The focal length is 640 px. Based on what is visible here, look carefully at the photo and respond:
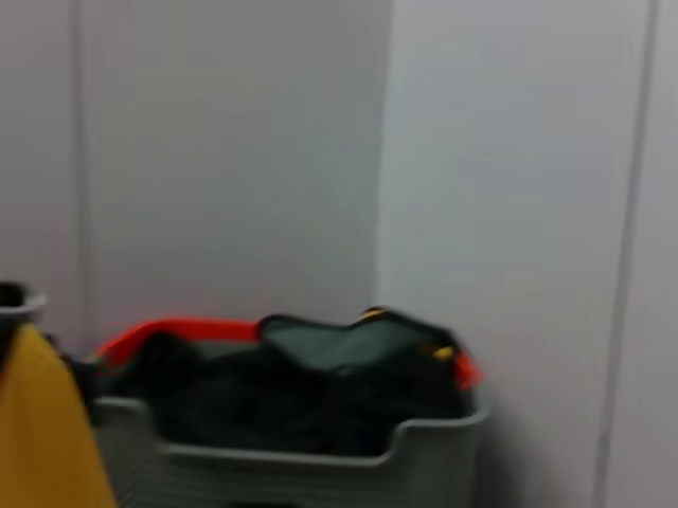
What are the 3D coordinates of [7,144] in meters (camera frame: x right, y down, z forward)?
(-0.343, -0.113, 0.658)

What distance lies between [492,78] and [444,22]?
0.118 meters

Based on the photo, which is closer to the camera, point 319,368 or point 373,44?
point 319,368

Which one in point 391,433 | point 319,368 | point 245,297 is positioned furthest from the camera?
point 245,297

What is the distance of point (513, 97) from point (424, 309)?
29.8 cm

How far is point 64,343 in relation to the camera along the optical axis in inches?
28.49

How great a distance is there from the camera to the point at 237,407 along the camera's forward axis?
2.019 ft

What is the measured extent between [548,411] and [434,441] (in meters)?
0.207

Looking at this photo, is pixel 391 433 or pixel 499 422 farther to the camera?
pixel 499 422

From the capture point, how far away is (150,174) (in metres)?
0.742

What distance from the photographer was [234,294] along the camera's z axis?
82.8 cm

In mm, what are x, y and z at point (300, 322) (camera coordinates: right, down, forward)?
(-56, 81, 783)

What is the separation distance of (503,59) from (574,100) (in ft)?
0.373

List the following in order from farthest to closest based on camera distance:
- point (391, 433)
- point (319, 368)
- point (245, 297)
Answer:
point (245, 297) > point (319, 368) > point (391, 433)

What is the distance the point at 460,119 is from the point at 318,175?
0.666 feet

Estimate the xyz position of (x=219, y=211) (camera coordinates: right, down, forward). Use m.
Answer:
(-0.157, -0.056, 0.796)

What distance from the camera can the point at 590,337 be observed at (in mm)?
643

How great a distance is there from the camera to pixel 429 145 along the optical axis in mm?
856

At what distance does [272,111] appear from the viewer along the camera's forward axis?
818 millimetres

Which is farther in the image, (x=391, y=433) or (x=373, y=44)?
(x=373, y=44)

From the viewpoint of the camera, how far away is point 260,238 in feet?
2.741

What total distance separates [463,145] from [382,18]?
0.794 ft

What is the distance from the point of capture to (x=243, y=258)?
82.6cm
